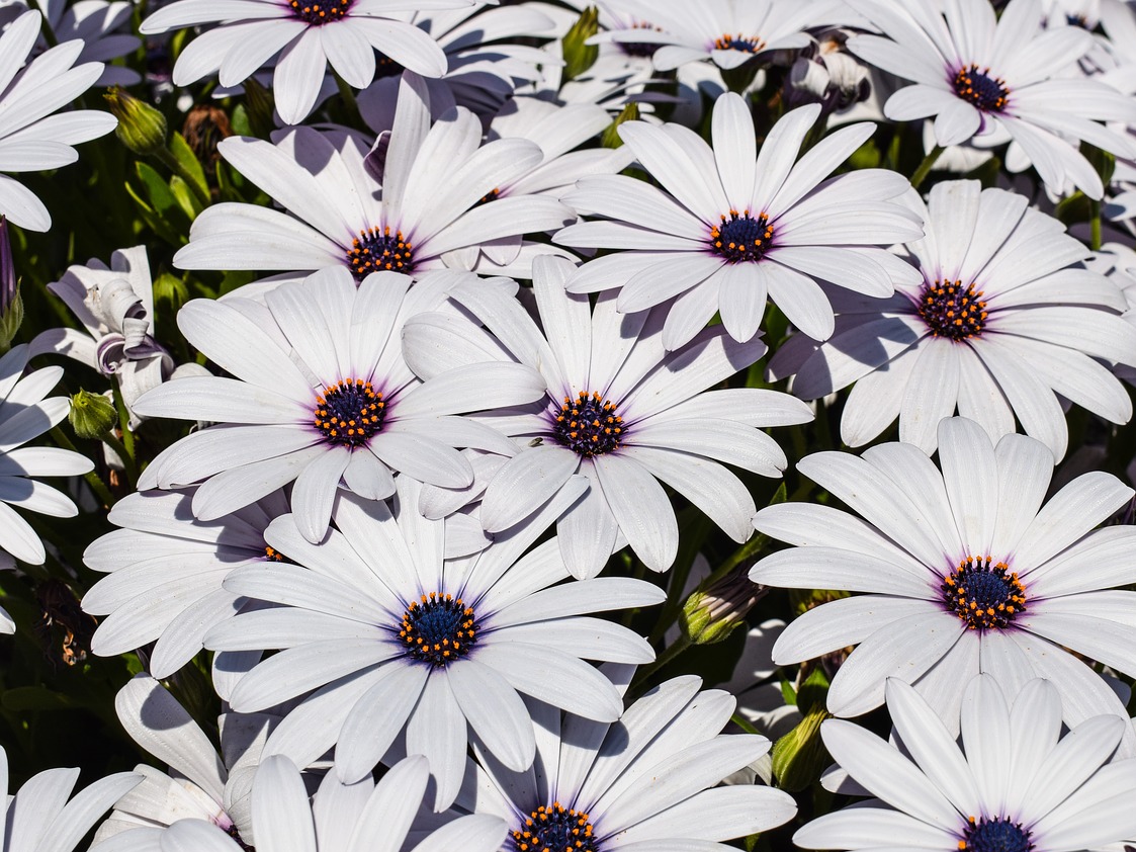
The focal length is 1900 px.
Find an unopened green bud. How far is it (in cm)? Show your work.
Location: (800, 753)
Edge pixels: (786, 789), (818, 707)
Size in the image = sqrt((818 - 786)**2 + (789 - 707)**2) = 88 px
Real size ~ 1.3 cm
Distance = focal length * real size / size in the image = 1900 * 1.3 / 88 = 28.1 cm
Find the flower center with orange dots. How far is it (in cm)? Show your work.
Location: (555, 836)
Edge pixels: (513, 838), (596, 838)
Size in the image = 596 - 513 = 83 px
Real size ~ 1.1 cm
Distance = focal length * real size / size in the image = 1900 * 1.1 / 83 = 25.2 cm
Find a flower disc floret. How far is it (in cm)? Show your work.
Location: (438, 628)
Edge pixels: (401, 632), (475, 624)
Size in the image = sqrt((475 - 401)**2 + (632 - 624)**2) = 74 px
Real size ~ 1.1 cm
Distance = focal length * real size / size in the image = 1900 * 1.1 / 74 = 28.2 cm
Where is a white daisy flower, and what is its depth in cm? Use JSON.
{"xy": [976, 577], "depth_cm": 28.1}
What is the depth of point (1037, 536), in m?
0.29
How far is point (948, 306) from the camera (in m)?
0.32
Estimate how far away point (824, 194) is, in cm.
31.8
